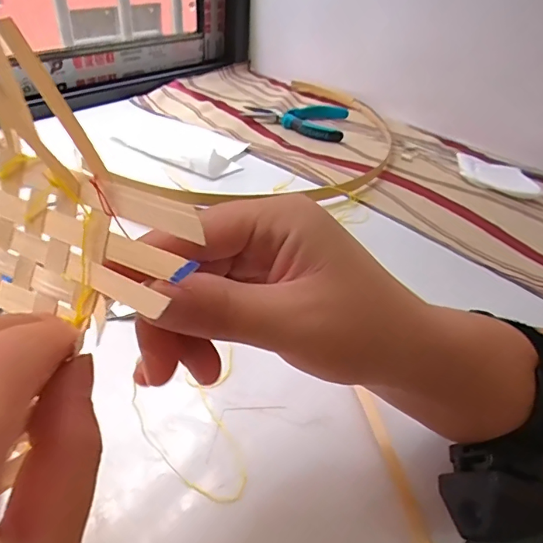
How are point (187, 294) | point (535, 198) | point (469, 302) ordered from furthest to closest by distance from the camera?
point (535, 198), point (469, 302), point (187, 294)

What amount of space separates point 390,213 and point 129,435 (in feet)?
1.134

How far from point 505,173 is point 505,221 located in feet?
0.348

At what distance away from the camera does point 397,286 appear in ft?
0.661

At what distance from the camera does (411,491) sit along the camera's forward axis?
0.846ft

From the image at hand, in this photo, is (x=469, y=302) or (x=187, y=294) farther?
(x=469, y=302)

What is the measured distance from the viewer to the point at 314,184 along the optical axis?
53.5cm

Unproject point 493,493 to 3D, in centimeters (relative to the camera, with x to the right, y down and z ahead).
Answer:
(10.3, 10.4, 21.8)

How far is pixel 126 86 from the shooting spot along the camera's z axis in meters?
0.726

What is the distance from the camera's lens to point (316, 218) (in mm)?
179

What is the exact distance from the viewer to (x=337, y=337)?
169mm

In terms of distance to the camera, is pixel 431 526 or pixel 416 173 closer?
pixel 431 526

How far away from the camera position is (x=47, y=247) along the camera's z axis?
0.163m

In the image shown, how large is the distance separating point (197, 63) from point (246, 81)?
0.094 meters

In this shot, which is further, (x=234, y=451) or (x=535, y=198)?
(x=535, y=198)

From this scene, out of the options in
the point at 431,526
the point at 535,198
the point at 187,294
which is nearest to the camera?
the point at 187,294

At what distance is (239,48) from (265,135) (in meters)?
0.263

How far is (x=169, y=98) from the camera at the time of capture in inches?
27.30

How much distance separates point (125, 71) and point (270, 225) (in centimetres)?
65.8

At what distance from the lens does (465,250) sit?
1.494 ft

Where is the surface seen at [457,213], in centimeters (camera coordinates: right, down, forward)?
(20.2, -6.3, 50.8)

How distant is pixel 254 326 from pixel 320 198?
357 millimetres

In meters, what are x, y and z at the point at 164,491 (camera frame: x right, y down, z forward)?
(-0.057, 0.119, 0.251)
